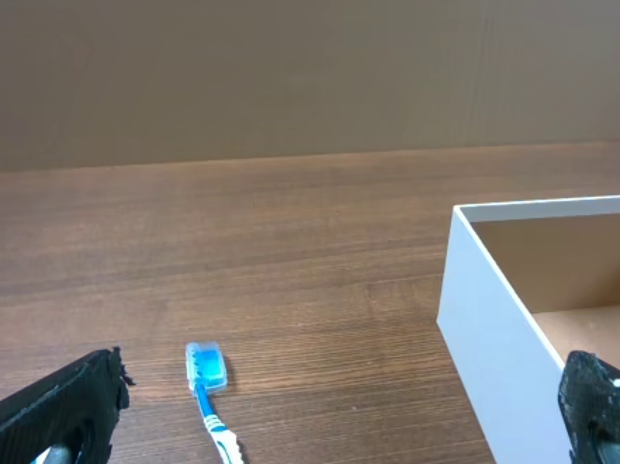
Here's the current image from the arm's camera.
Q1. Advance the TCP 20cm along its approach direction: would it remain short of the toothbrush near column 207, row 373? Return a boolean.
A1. false

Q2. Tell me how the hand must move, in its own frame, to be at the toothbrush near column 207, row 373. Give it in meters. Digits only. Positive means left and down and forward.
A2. +0.086, +0.148, +0.145

